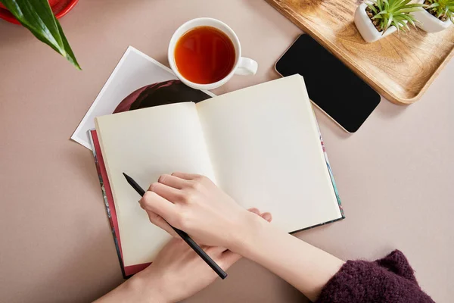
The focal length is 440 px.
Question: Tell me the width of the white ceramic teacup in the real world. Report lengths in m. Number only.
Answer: 0.091

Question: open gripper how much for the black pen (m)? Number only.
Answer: 0.008

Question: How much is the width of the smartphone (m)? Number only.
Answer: 0.068

